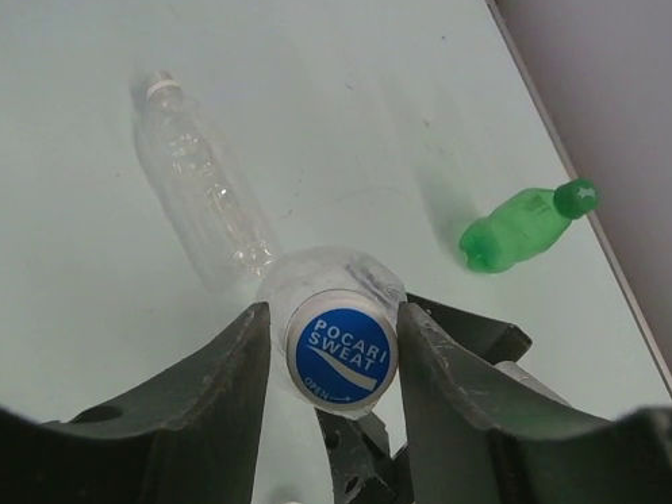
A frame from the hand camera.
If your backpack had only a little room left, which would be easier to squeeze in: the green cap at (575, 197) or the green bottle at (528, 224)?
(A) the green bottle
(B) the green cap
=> (B)
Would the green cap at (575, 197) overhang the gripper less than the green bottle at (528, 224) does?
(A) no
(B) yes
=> (B)
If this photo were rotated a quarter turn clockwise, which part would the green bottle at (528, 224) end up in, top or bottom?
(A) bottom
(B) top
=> (A)
